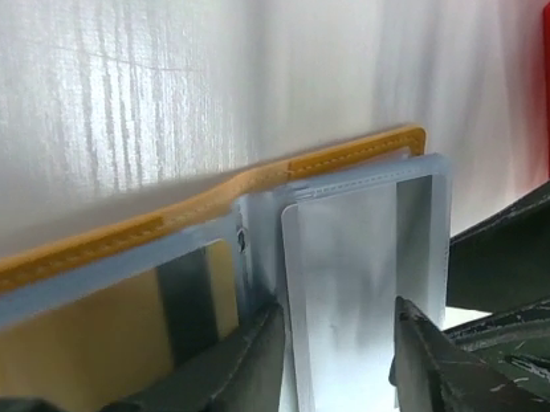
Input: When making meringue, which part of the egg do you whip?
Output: The egg white
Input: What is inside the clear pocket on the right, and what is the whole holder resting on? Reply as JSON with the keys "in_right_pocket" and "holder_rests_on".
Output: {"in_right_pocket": "a pale card with a dark stripe", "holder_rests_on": "a pale, shiny surface"}
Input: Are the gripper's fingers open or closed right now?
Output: Open, with a gap between them
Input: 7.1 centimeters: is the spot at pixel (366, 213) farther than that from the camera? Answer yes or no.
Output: Yes
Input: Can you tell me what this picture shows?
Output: Black gripper fingers reach towards an open holder with clear plastic pockets and a tan edge, with cards in it, lying on a pale, shiny surface.
